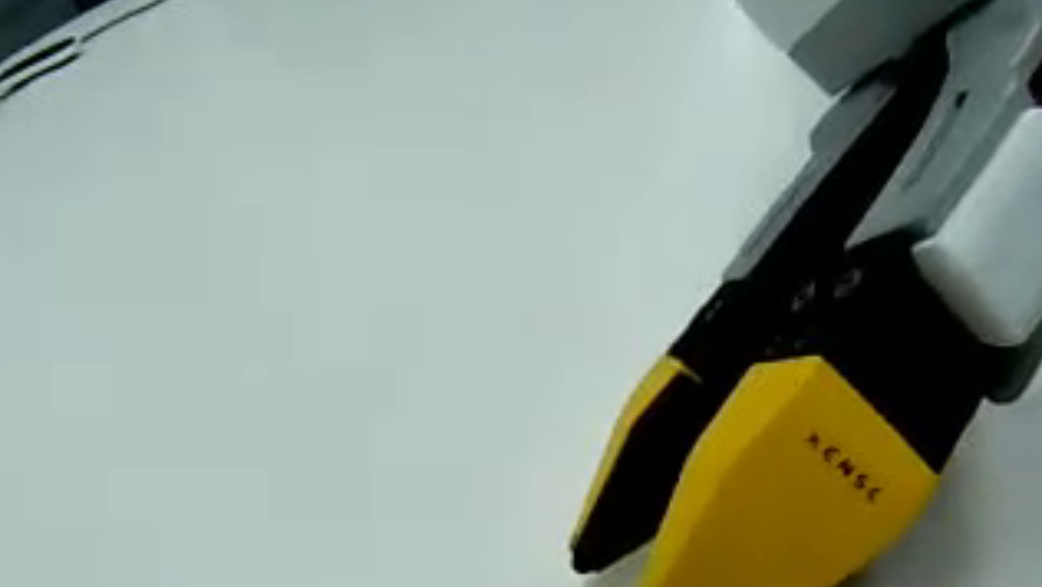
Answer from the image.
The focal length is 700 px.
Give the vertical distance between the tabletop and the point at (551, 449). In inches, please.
Approx. 0.0 inches
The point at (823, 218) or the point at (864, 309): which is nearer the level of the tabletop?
The point at (823, 218)
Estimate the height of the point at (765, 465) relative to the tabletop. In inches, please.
Approx. 3.2 inches
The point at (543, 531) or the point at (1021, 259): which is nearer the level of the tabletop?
The point at (543, 531)
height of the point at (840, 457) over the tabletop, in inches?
Approx. 3.3 inches
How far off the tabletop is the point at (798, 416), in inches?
Approx. 3.4 inches
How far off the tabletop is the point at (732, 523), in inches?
Approx. 2.9 inches
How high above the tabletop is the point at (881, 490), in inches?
Approx. 3.1 inches
